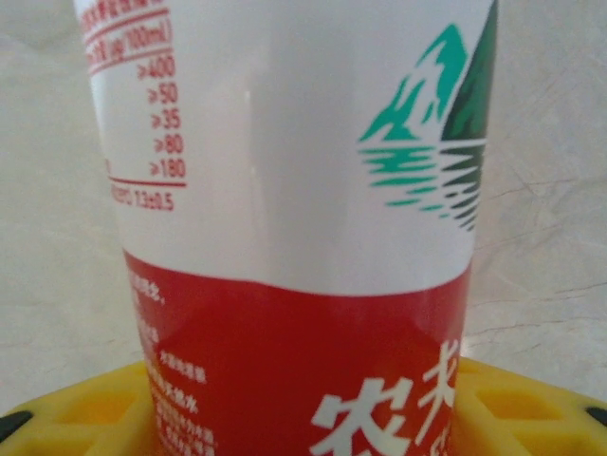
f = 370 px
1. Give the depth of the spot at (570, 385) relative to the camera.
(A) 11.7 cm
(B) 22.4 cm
(A)
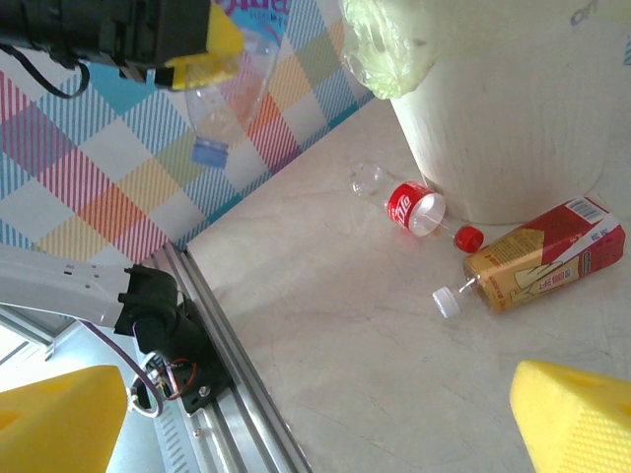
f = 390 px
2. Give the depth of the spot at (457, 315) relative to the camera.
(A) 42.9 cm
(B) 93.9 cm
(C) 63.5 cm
(A)
